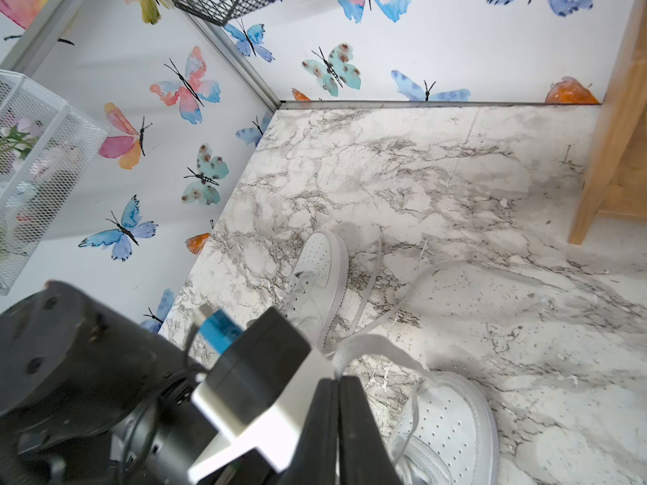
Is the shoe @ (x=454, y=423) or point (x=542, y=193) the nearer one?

The nearer one is the shoe @ (x=454, y=423).

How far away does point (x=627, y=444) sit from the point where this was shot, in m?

Roughly 0.225 meters.

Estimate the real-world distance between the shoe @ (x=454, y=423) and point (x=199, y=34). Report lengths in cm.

Roughly 80.4 centimeters.

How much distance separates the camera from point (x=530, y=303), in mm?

Roughly 295 millimeters from the viewpoint.

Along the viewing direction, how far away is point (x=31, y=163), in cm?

It's roughly 37.2 centimeters from the lens.

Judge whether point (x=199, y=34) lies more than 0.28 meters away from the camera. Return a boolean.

True

